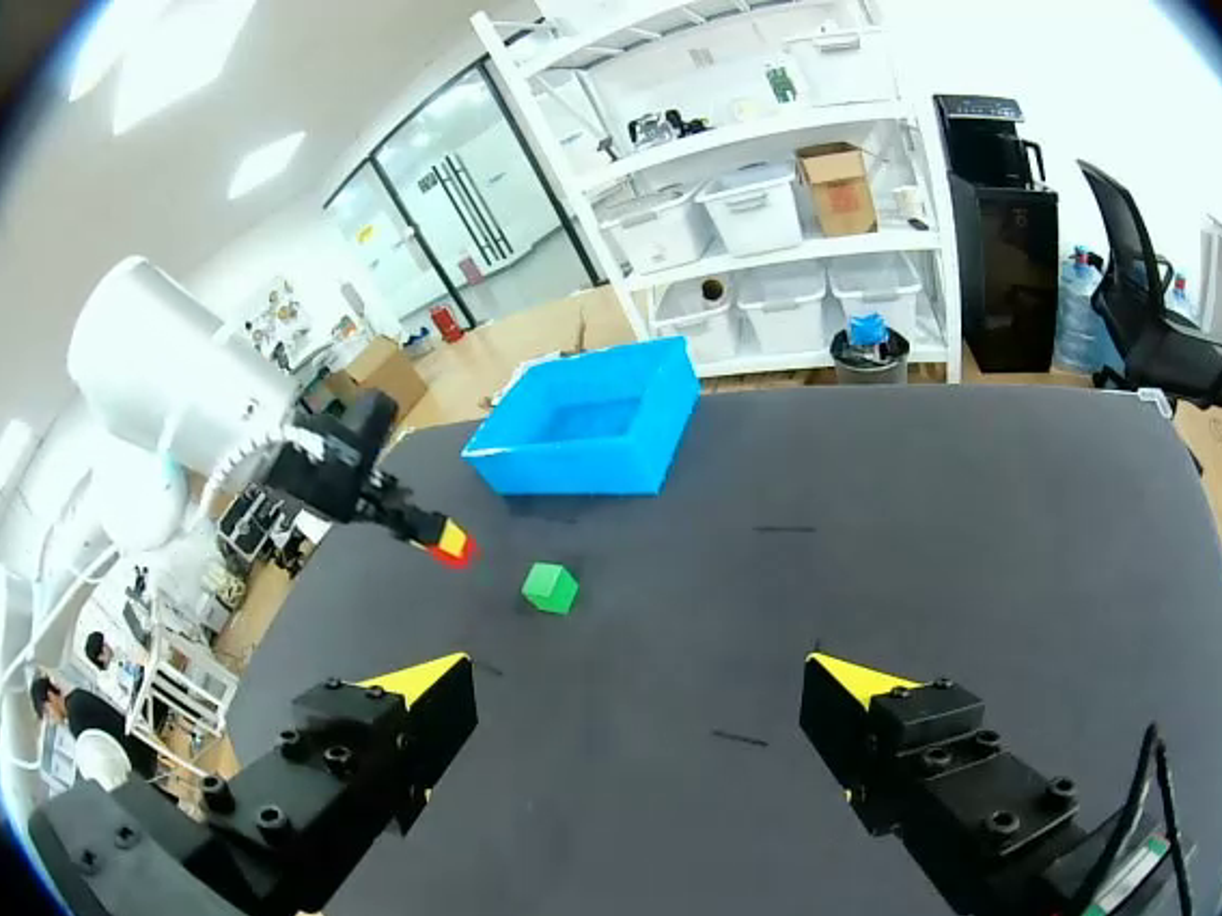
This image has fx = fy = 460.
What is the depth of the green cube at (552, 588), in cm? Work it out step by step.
Actual size ≈ 4.3 cm
Opposite edges: (526, 577), (574, 598)
Size in pixels = √((574 - 526)² + (598 - 577)²) = 52 px
Depth = focal length × actual size / size in pixels = 460 × 4.3 / 52 = 38.0 cm
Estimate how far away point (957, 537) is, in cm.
27.1
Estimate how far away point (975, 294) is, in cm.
116.7
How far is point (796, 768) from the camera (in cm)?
22.0
